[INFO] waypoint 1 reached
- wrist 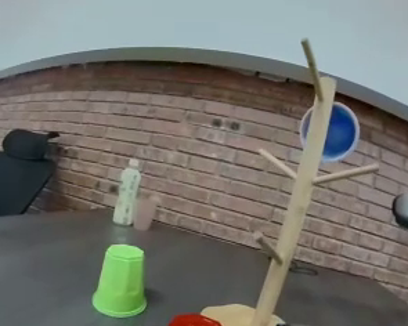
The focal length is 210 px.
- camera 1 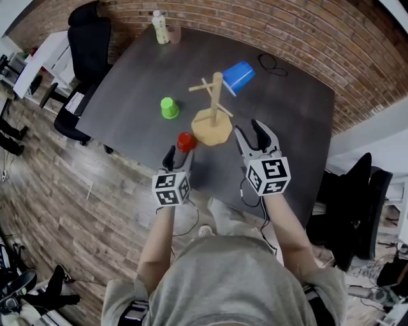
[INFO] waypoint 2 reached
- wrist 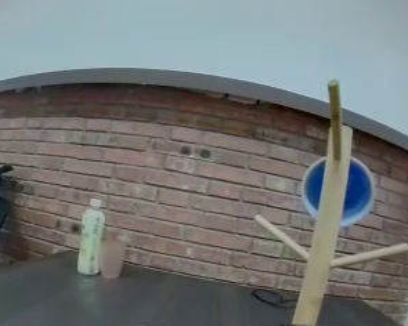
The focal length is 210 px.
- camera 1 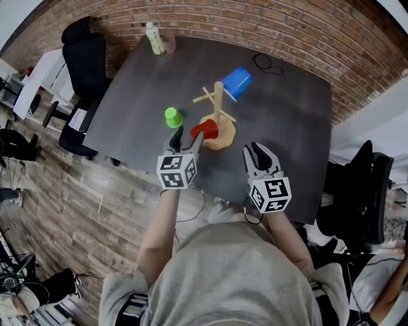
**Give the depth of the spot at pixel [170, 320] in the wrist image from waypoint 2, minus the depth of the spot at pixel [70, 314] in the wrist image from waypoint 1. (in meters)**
0.172 metres

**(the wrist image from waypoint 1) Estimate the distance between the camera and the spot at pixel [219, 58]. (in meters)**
0.801 metres

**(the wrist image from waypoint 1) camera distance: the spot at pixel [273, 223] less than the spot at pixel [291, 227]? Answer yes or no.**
no

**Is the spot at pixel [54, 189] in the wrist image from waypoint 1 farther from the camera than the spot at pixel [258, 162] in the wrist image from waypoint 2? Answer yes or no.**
yes

